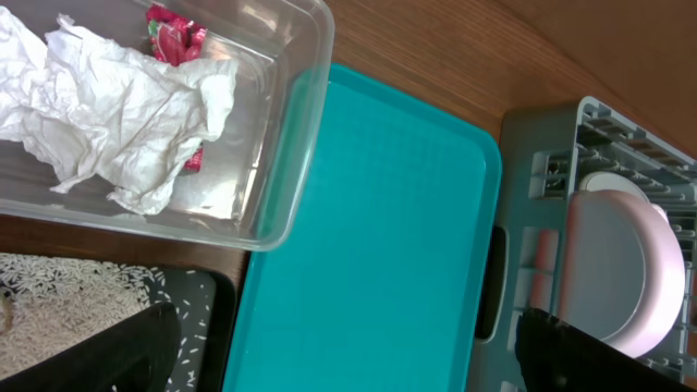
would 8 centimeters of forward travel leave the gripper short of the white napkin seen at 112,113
yes
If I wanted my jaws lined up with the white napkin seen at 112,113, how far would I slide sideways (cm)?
My estimate is 16.4 centimeters to the left.
